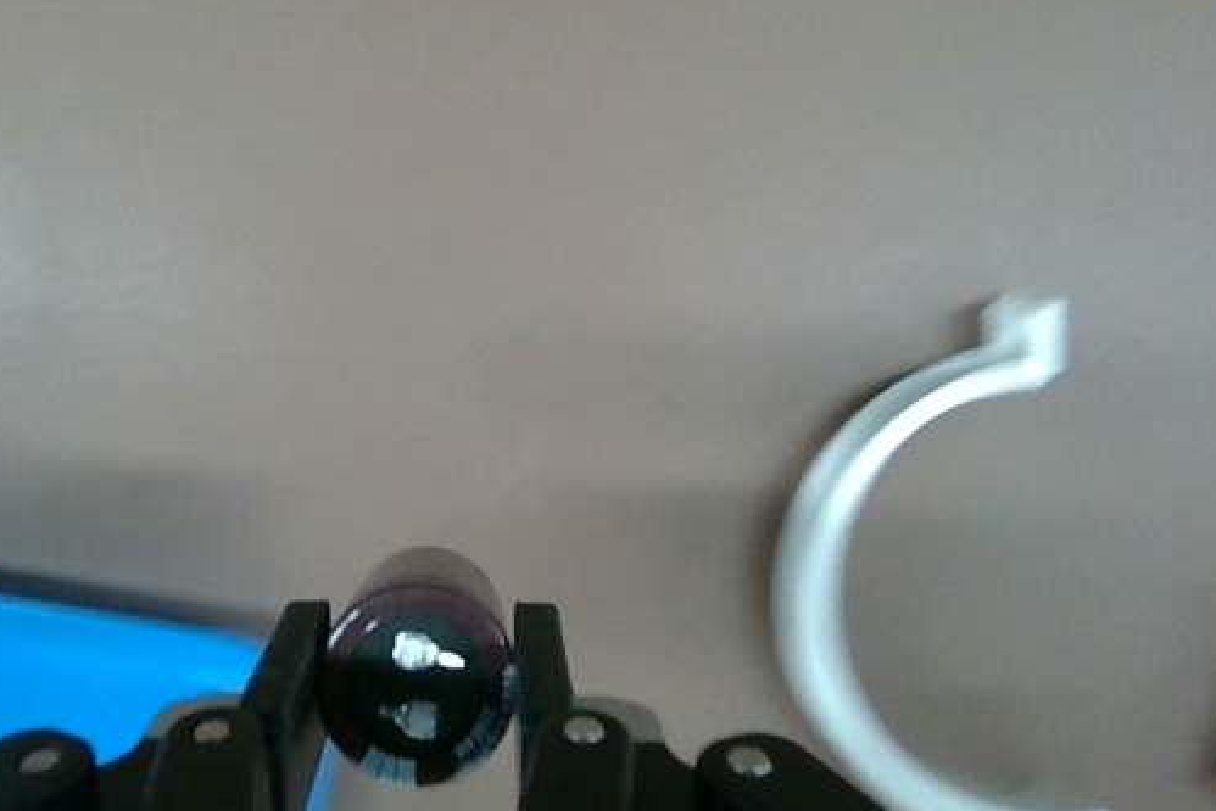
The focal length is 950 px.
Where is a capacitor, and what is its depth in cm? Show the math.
Location: (417, 683)
Edge pixels: (325, 667), (512, 667)
Size in pixels = 512 − 325 = 187 px
True size ≈ 2.8 cm
Depth = focal length × true size / size in pixels = 950 × 2.8 / 187 = 14.2 cm
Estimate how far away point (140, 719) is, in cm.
31.5
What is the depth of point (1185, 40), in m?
0.331
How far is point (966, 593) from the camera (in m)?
0.330
